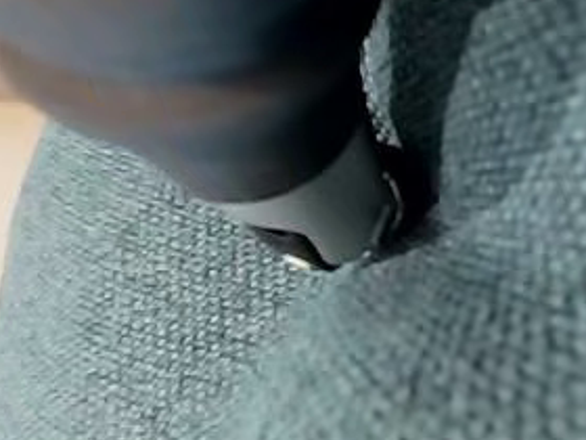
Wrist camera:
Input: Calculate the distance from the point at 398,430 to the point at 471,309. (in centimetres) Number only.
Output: 2.7
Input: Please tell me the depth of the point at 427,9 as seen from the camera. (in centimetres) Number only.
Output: 9.1
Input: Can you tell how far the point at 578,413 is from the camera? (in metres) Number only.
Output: 0.060
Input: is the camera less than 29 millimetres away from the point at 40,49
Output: No
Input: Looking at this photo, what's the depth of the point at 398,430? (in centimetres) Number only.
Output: 9.5
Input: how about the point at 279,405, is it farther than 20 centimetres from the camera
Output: No
